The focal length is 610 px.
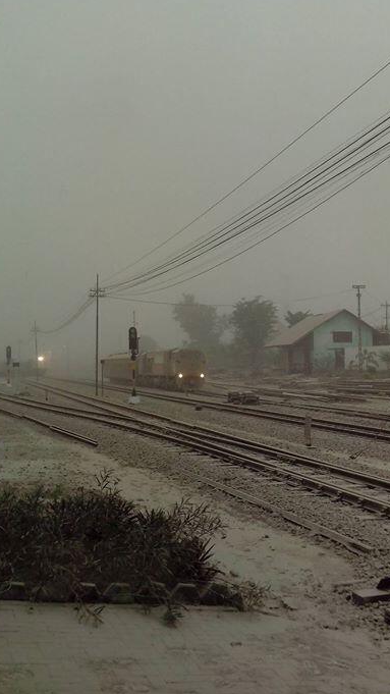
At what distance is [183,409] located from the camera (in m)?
26.9

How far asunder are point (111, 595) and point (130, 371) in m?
44.1

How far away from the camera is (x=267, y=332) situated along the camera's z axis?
242 feet

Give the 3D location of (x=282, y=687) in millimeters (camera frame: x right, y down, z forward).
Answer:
(554, 2152, 3840)

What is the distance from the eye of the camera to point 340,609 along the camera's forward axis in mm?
5625

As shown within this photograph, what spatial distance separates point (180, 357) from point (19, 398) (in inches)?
432

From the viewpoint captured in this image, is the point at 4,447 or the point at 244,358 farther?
the point at 244,358

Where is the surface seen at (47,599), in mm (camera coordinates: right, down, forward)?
(-1145, 1960, 4706)

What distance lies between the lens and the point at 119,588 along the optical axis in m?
4.98

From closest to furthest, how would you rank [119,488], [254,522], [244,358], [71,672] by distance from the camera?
[71,672] → [254,522] → [119,488] → [244,358]

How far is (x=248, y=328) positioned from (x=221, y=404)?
149 feet

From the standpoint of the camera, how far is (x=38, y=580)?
15.9 ft

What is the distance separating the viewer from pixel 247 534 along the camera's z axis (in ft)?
26.2

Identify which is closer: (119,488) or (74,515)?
(74,515)

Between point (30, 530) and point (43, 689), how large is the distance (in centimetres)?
220

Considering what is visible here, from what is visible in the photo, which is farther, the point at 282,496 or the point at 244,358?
the point at 244,358

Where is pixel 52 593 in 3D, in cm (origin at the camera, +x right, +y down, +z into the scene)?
(-111, 192, 473)

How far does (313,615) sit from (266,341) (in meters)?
70.0

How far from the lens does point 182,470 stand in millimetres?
12302

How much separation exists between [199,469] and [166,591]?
24.3 feet

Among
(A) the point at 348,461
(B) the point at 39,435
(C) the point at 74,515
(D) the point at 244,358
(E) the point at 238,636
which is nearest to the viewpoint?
(E) the point at 238,636

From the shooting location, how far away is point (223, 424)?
21.2 m

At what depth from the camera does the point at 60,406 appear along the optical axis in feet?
95.1
